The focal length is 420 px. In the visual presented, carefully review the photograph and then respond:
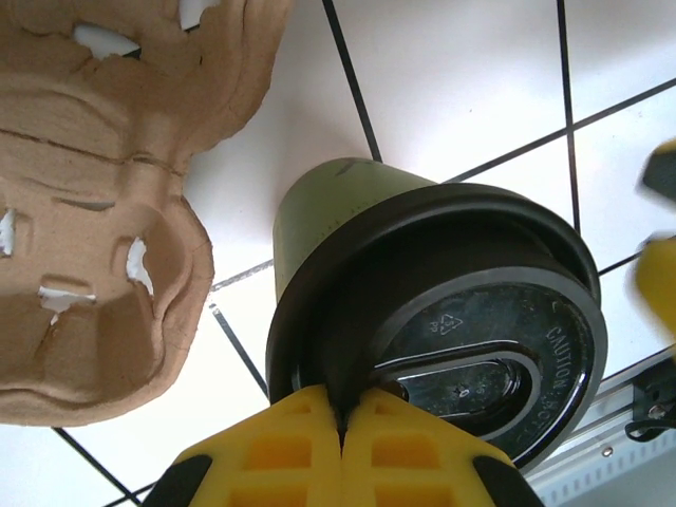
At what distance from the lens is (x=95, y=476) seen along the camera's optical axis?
0.750 feet

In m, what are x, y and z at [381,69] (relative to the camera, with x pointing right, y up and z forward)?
(0.019, 0.079, 0.175)

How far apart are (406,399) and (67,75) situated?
0.422ft

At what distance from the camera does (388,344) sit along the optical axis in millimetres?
76

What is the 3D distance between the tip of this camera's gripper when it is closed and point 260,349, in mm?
134

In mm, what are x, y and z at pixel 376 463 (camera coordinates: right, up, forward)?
(7, -34, 68)

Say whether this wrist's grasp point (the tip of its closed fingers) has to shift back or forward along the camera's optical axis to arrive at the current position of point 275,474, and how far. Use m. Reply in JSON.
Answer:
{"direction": "back", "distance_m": 0.034}

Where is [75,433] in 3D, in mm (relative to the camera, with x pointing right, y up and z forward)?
(-135, -92, 214)

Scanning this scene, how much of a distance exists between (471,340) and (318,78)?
0.419ft

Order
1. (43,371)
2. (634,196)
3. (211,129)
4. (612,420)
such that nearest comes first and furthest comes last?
(211,129) < (43,371) < (634,196) < (612,420)

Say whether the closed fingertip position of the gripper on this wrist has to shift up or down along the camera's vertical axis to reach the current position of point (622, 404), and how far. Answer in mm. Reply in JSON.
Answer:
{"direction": "down", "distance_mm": 83}

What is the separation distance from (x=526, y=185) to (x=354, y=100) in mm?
104

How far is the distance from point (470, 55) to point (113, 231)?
0.562 feet

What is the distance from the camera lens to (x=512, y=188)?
21.6 centimetres

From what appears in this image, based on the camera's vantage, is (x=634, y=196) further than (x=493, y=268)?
Yes

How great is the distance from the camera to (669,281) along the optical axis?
0.292 feet

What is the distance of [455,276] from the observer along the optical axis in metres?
0.07

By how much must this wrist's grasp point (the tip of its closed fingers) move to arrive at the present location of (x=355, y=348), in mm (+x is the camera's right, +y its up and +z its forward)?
(2, 17, -17)

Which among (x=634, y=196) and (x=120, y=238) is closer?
(x=120, y=238)

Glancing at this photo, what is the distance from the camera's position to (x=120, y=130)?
4.86 inches

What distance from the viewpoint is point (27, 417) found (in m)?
0.15

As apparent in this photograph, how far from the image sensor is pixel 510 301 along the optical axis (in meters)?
0.09

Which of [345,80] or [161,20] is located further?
[345,80]

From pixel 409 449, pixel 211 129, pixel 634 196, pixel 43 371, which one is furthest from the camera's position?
pixel 634 196

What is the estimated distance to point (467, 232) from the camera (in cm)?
8.4

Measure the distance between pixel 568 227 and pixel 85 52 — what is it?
156 mm

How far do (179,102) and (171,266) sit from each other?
0.06 metres
